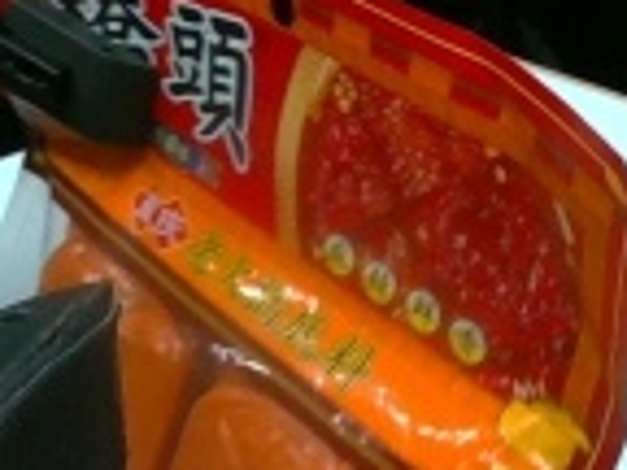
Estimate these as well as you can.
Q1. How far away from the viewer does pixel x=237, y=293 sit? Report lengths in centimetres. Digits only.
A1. 21.0

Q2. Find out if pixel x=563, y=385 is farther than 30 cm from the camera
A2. no

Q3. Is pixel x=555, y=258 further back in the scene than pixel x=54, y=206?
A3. no

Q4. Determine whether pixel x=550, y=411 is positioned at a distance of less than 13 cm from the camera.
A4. no

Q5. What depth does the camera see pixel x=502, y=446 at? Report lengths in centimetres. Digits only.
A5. 17.2

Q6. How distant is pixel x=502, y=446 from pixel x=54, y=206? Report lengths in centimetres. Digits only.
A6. 13.5

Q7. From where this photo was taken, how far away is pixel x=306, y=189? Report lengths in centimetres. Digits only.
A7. 20.1

